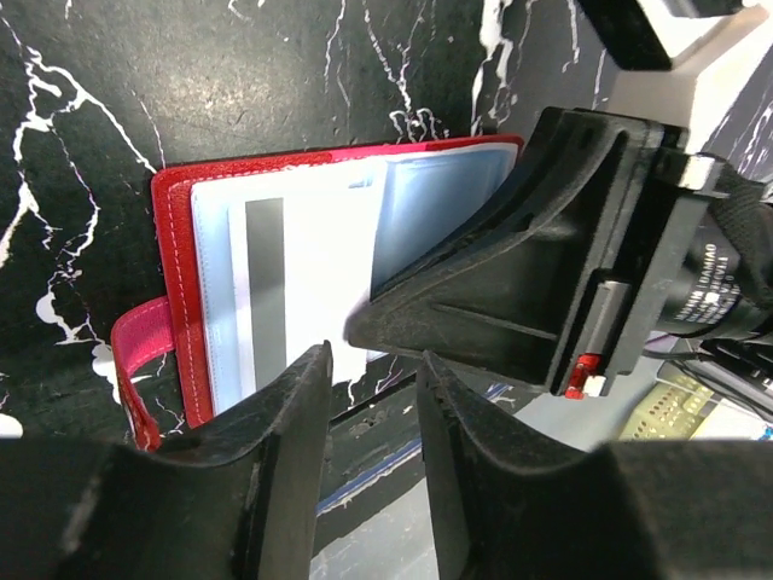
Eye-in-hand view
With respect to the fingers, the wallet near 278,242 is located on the left.
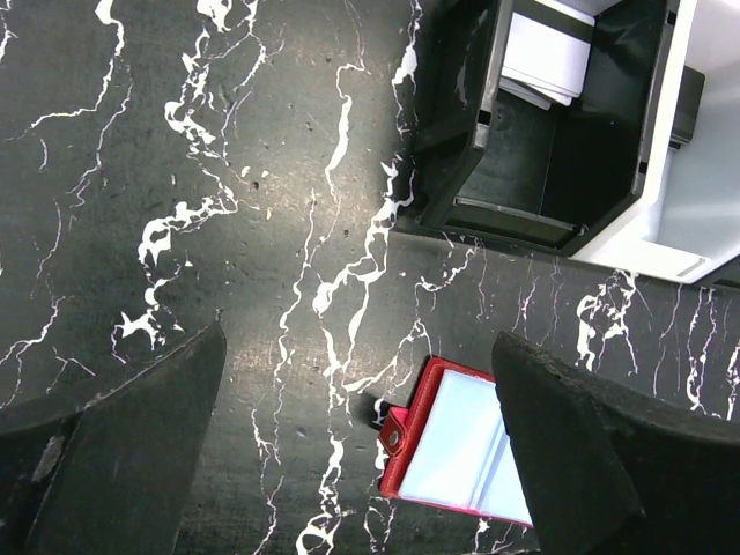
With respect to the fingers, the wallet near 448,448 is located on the right.
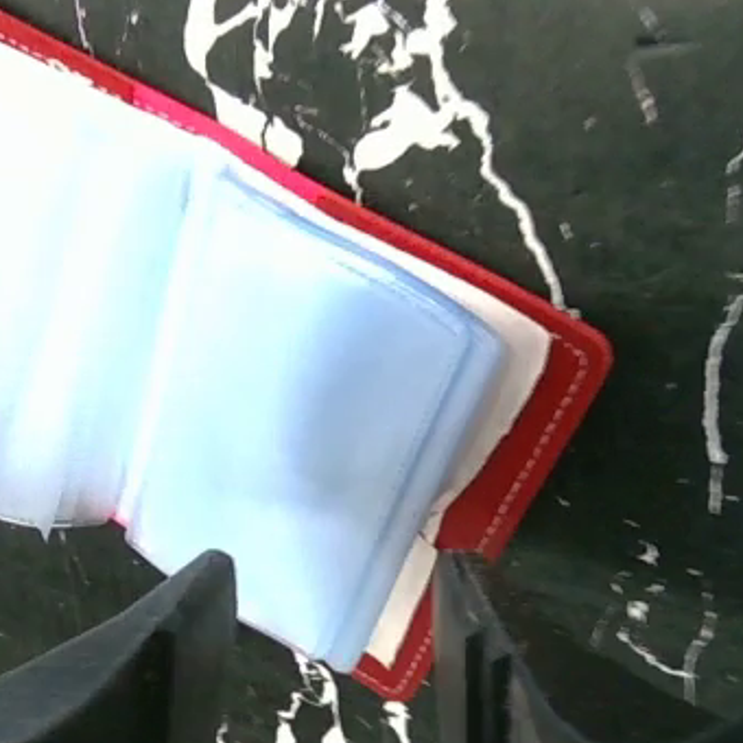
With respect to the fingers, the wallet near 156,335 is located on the left.
